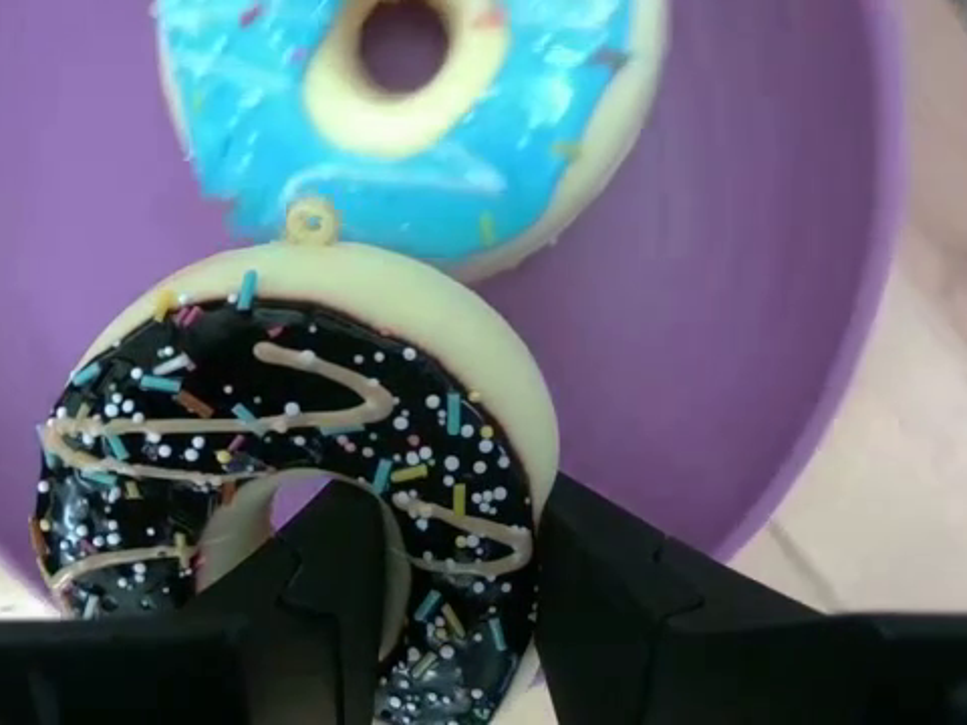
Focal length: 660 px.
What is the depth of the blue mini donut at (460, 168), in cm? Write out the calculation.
Actual size ~ 6.9 cm
Edges: (182, 139), (631, 139)
Size in pixels = 631 - 182 = 449 px
Distance = focal length * actual size / size in pixels = 660 * 6.9 / 449 = 10.1 cm
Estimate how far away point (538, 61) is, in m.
0.09
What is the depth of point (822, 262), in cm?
9.9
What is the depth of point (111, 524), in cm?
8.5
